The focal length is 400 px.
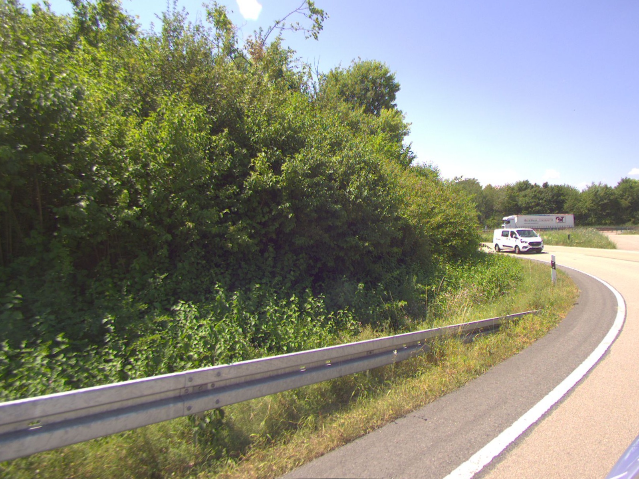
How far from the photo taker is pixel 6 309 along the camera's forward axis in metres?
5.24

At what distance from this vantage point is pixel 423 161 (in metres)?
23.3

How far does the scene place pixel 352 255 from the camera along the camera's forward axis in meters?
8.38

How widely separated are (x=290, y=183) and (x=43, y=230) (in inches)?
156

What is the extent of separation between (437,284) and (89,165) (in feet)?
25.1

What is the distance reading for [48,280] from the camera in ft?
19.1

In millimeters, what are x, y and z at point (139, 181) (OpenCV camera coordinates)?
(-2738, -856, 6171)

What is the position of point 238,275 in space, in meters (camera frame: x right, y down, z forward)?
(-1.48, 0.63, 7.37)

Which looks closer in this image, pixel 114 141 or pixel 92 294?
pixel 92 294

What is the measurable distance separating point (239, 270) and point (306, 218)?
1.68m

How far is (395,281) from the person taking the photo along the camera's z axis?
9695mm

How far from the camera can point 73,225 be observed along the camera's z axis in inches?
230

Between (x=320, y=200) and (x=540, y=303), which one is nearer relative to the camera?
(x=320, y=200)

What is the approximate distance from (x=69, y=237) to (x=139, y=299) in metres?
1.31

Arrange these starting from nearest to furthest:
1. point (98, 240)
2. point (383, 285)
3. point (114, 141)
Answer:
point (98, 240) → point (114, 141) → point (383, 285)

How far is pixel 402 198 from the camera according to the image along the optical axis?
11563mm

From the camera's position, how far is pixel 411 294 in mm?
8068

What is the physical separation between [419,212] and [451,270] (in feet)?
8.93

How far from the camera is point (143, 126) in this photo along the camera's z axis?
19.3ft

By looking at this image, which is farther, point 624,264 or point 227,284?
point 624,264

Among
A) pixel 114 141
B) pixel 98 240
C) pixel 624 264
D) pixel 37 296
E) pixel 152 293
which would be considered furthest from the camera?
pixel 624 264

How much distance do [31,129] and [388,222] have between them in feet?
21.2

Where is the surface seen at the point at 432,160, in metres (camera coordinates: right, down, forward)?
(5.93, -3.99, 20.56)
